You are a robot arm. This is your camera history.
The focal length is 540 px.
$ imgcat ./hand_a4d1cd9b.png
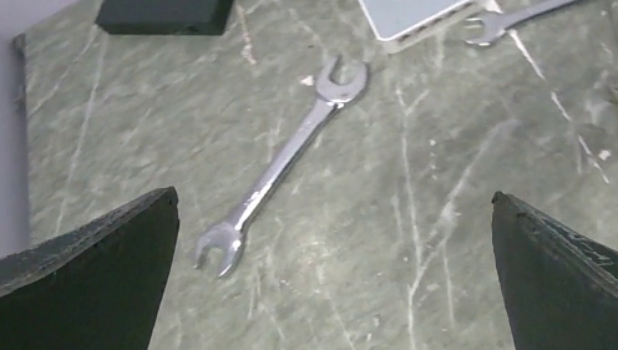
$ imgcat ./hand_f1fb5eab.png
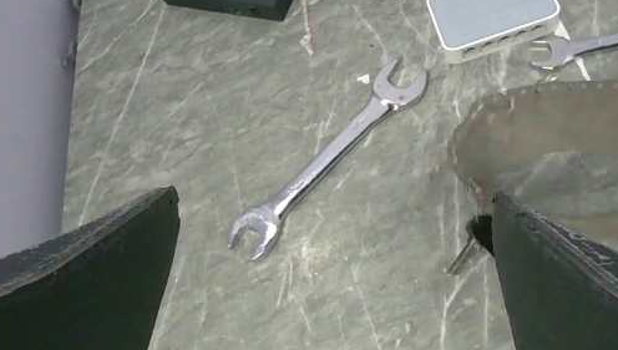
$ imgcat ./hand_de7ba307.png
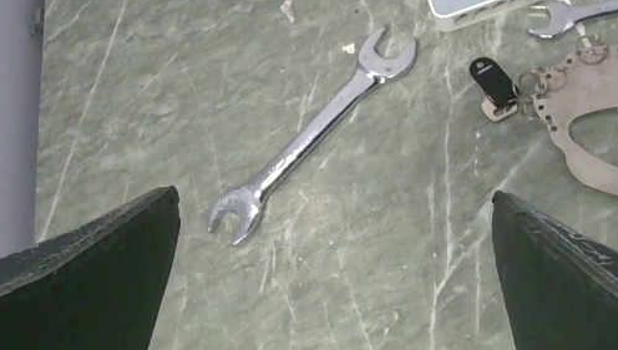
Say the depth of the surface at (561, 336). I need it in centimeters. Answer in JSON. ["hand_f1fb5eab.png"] {"estimate_cm": 9.8}
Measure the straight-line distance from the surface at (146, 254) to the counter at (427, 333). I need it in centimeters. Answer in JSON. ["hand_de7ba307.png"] {"estimate_cm": 28.0}
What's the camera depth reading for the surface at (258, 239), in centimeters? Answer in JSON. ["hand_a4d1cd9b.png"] {"estimate_cm": 46.5}
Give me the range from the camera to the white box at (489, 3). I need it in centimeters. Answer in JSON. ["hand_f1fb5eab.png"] {"estimate_cm": 45.2}
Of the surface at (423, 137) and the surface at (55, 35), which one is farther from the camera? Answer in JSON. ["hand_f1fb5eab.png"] {"estimate": "surface at (55, 35)"}
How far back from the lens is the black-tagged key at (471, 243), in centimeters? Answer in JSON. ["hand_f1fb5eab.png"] {"estimate_cm": 40.0}
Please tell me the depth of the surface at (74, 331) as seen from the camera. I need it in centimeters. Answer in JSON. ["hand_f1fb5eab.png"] {"estimate_cm": 10.0}
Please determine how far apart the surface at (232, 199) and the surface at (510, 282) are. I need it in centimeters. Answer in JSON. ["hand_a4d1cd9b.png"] {"estimate_cm": 37.7}
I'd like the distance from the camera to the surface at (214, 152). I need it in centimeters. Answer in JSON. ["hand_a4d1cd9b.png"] {"estimate_cm": 51.3}
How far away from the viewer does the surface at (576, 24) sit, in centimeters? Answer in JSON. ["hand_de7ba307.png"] {"estimate_cm": 39.3}
